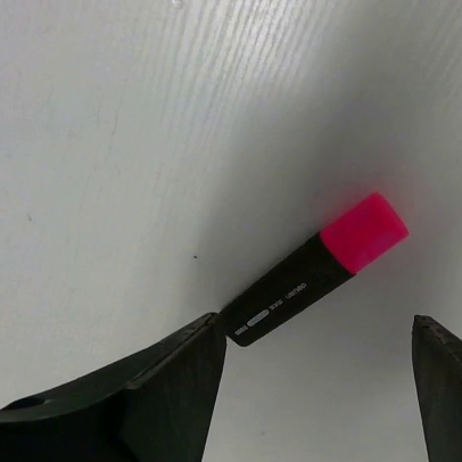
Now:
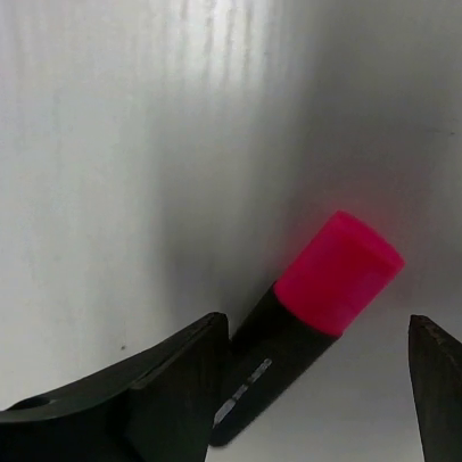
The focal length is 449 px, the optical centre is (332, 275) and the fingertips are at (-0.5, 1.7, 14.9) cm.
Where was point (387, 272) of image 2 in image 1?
[398, 237]
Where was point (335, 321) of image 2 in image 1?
[356, 263]
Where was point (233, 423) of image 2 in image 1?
[260, 330]
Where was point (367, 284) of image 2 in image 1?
[383, 242]
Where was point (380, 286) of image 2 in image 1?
[391, 245]
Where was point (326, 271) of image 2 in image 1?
[360, 227]
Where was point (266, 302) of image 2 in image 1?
[312, 243]
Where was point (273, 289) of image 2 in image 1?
[319, 235]
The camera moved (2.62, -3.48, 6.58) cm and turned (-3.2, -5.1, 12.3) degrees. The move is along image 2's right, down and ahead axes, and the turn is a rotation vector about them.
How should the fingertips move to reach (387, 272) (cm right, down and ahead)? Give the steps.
In image 1: (398, 237)
Lens distortion: small
Without the rotation = (398, 237) rotated by (3.2, 5.1, -12.3) degrees = (427, 193)
Shift in y = 193 - 272 = -79 px
Pixels from centre = 193 - 275 = -82 px
Depth = (focal length * move down - pixels from centre * move ahead) / shift = (449 * (-3.48) - (-82) * 6.58) / (-79) = (-1562.52 - (-539.56)) / (-79) = -1022.96 / (-79) = 12.9 cm
Right of the camera = (x - centre x) * depth / focal length = (387 - 332) * 12.9 / 449 = 1.6 cm
Down from the camera = (y - centre y) * depth / focal length = (272 - 275) * 12.9 / 449 = -0.1 cm
Offset = (right, down, depth) - fingertips = (1.6, -0.1, 12.9) - (-0.5, 1.7, 14.9) = (2.1, -1.8, -2.0) cm
Between the fingers? no
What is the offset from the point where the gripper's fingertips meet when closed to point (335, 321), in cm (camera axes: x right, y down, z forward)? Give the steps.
In image 1: (356, 263)
Lens distortion: small
Without the rotation = (356, 263) rotated by (3.2, 5.1, -12.3) degrees = (390, 229)
Shift in y = 229 - 321 = -92 px
Pixels from centre = 229 - 275 = -46 px
Depth = (focal length * move down - pixels from centre * move ahead) / shift = (449 * (-3.48) - (-46) * 6.58) / (-92) = (-1562.52 - (-302.68)) / (-92) = -1259.84 / (-92) = 13.7 cm
Right of the camera = (x - centre x) * depth / focal length = (335 - 332) * 13.7 / 449 = 0.1 cm
Down from the camera = (y - centre y) * depth / focal length = (321 - 275) * 13.7 / 449 = 1.4 cm
Offset = (right, down, depth) - fingertips = (0.1, 1.4, 13.7) - (-0.5, 1.7, 14.9) = (0.6, -0.3, -1.2) cm
Between the fingers? maybe
